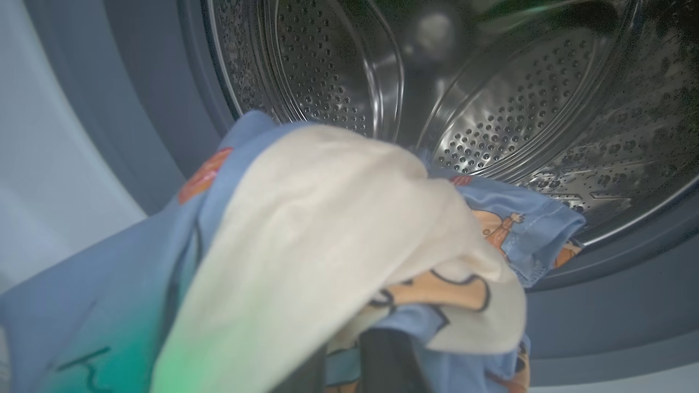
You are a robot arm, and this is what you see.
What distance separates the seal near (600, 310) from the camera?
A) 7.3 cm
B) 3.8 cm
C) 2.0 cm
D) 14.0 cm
D
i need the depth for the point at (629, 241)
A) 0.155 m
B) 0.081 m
A
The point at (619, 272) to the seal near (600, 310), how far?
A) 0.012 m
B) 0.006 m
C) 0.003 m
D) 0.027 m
D
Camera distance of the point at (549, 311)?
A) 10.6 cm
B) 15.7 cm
B
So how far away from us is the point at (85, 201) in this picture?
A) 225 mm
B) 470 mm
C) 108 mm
C
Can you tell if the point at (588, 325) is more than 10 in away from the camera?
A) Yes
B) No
B
